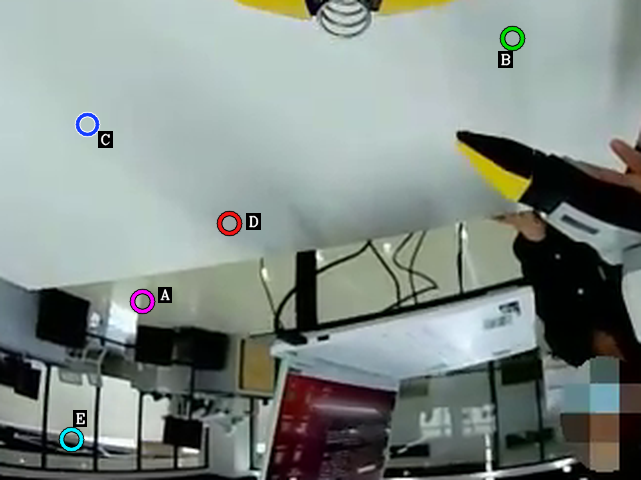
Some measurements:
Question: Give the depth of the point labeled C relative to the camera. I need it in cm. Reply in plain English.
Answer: Its depth is about 31.9 centimetres.

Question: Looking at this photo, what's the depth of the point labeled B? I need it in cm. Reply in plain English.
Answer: The point labeled B sits about 23.3 centimetres away.

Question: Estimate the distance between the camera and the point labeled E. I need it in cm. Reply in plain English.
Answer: It's 469.2 centimetres away.

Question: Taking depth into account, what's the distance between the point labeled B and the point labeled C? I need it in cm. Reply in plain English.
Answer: I get 34.8 centimetres.

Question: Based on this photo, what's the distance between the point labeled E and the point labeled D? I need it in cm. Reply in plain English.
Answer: I get 618.3 centimetres.

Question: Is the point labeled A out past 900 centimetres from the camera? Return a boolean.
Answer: false

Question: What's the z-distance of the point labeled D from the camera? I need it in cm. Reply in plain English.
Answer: 49.8 centimetres from the camera.

